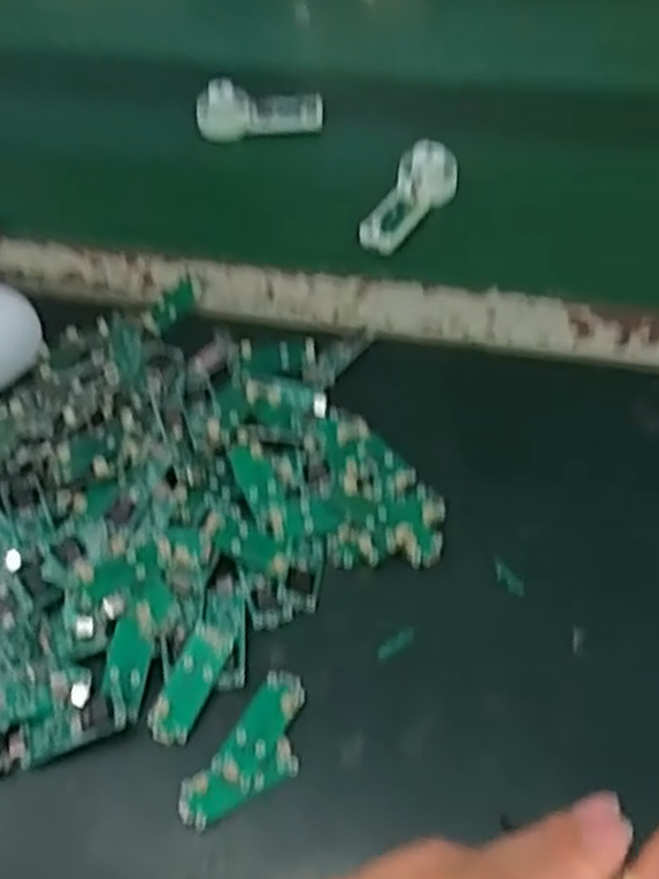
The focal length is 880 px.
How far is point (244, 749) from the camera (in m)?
0.378
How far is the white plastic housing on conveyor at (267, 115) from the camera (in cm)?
66.5
